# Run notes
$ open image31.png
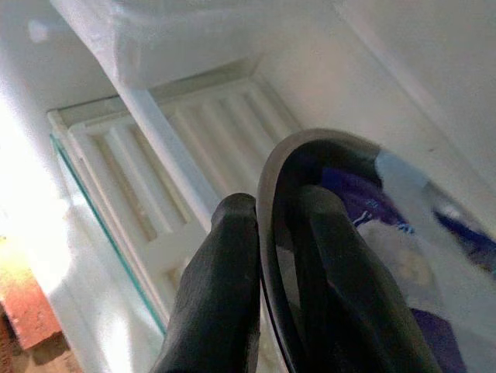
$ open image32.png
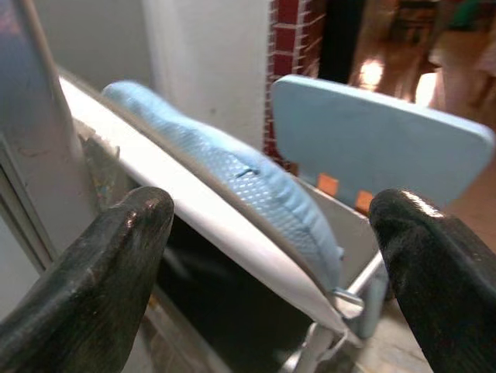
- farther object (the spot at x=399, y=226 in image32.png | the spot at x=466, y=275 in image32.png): spot at x=399, y=226 in image32.png
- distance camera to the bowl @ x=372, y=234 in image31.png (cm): 12.0
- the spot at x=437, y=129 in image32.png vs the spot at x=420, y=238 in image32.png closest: spot at x=420, y=238 in image32.png
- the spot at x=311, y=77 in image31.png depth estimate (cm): 32.9
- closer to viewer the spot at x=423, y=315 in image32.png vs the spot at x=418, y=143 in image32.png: spot at x=423, y=315 in image32.png
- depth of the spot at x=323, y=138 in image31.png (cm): 12.8
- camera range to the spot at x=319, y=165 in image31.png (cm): 12.6
